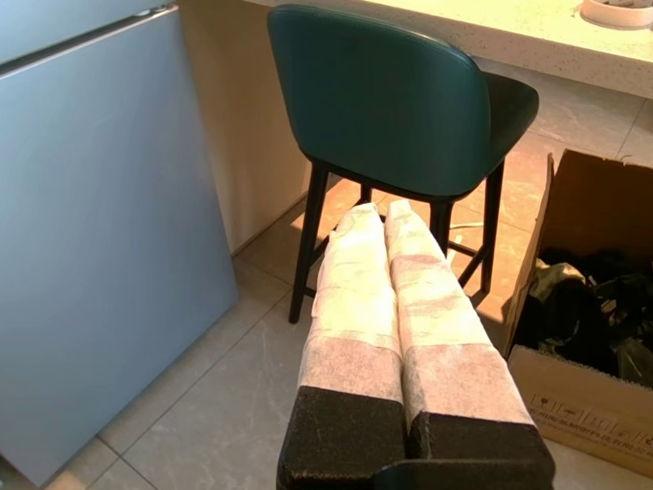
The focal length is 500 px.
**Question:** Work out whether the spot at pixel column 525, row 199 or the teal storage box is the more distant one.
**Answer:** I can't tell, because I don't see any teal storage box.

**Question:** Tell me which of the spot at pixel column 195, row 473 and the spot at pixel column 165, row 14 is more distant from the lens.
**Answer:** the spot at pixel column 195, row 473

